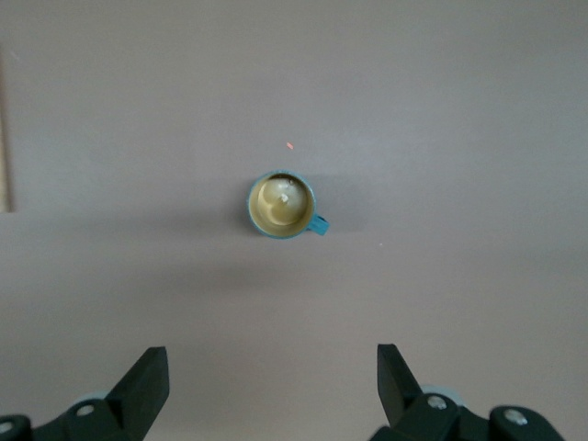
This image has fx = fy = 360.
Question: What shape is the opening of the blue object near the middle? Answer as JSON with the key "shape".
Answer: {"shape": "circle"}

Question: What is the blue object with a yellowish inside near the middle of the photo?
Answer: It is a cup with a handle.

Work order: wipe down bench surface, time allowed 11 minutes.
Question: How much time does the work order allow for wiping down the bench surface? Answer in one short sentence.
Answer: The work order allows 11 minutes.

Question: Work out how far pixel [174, 272] is from the cup located at [283, 206]. Use millimeters. Number only.
Answer: 190

Question: What's the z-distance of the cup located at [283, 206] from the camera? Use millimeters. Number only.
Answer: 517

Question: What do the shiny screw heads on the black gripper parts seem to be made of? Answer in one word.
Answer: Metal

